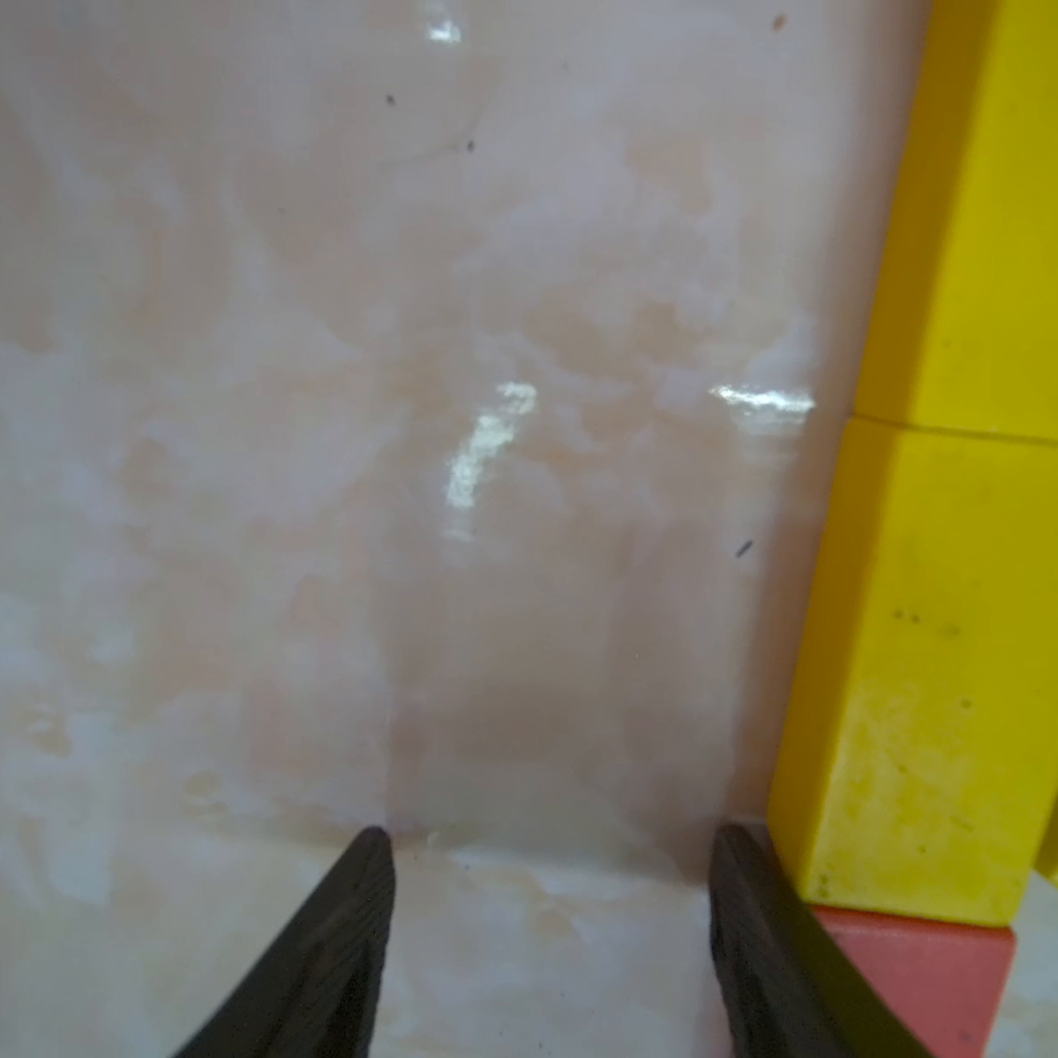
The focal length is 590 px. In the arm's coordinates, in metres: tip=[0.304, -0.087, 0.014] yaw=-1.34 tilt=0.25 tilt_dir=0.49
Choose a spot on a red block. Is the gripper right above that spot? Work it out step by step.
Red block: pixel (934, 968)
Going straight down, the gripper lands at: (557, 840)
Gap right in the image ~ 0.053 m
Gap up in the image ~ -0.004 m
Image right, in the arm's axes = (cos(yaw), sin(yaw)) = (cos(-1.34), sin(-1.34)) = (0.229, -0.973)
Image up, in the arm's axes = (-sin(yaw), cos(yaw)) = (0.973, 0.229)
Move = gap right * image right + gap up * image up = 0.053 * (0.229, -0.973) + (-0.004) * (0.973, 0.229) = (0.008, -0.052) m
Goal = tip + move = (0.304, -0.087) + (0.008, -0.052) = (0.312, -0.139) m
Distance to move = sqrt(0.008**2 + (-0.052)**2) = 0.053 m
Lined up (within 0.02 m)? 0.053 >= 0.02, so no
